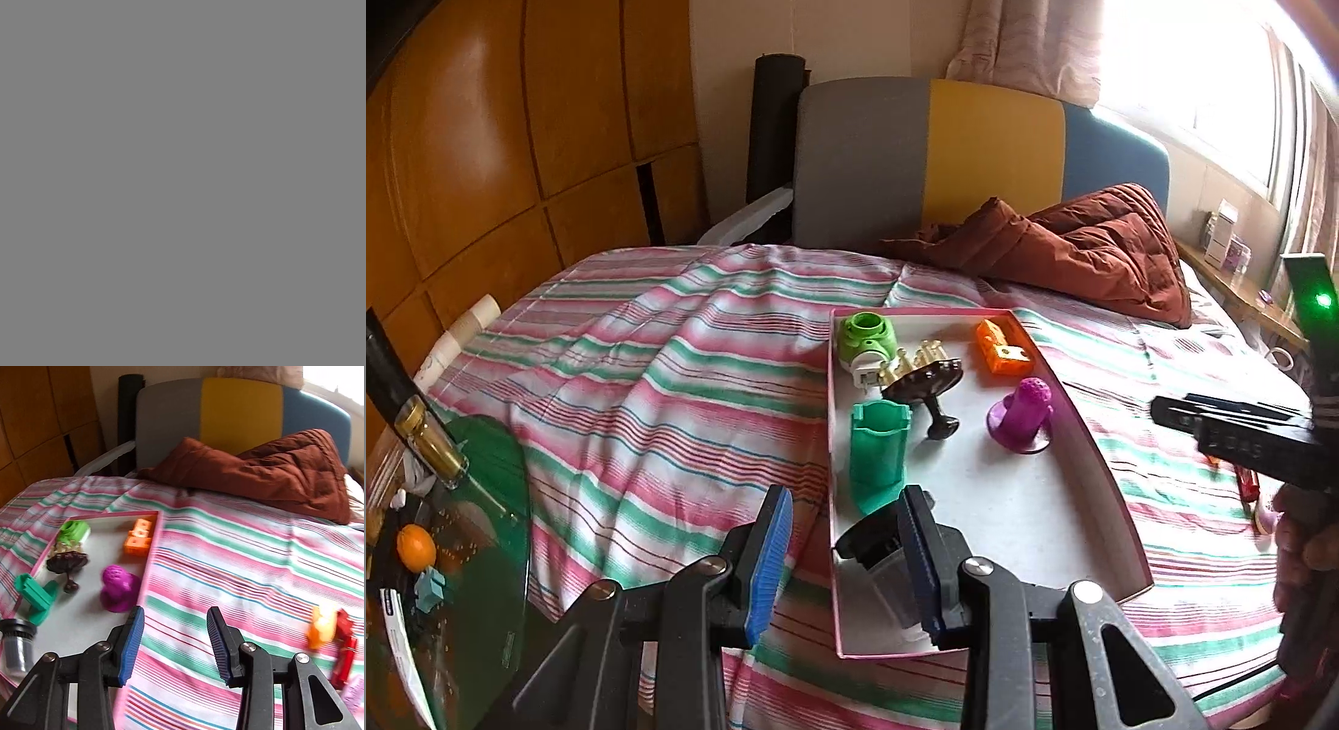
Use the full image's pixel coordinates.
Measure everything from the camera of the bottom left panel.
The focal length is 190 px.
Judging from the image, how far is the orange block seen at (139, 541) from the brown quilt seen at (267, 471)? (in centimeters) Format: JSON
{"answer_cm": 27.7}
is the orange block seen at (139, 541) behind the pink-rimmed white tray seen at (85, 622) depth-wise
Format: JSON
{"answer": true}
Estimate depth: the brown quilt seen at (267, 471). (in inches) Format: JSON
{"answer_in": 12.6}
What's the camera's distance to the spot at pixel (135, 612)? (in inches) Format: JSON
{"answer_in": 4.1}
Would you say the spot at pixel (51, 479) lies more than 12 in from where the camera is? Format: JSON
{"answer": true}
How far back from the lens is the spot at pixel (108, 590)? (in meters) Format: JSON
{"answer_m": 0.196}
